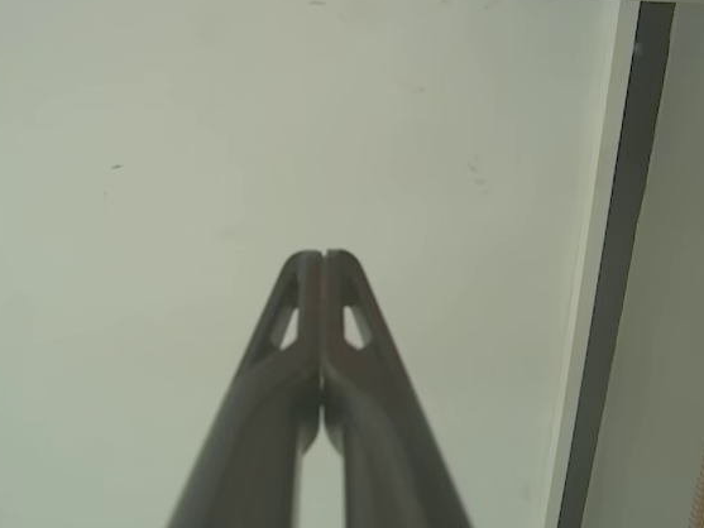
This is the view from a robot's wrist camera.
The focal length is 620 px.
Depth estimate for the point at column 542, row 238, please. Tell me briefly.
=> Maybe 0.720 meters.
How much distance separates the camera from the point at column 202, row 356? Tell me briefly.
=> I'd estimate 0.732 meters.
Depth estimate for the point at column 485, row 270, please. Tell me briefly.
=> The depth is 0.730 meters.
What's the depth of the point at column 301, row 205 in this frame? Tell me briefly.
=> It's 0.663 meters away.
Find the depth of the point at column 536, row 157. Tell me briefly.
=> That's 0.674 meters.
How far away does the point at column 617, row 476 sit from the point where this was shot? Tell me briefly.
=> 0.827 meters from the camera.
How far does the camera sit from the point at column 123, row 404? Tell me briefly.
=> Close to 0.747 meters.
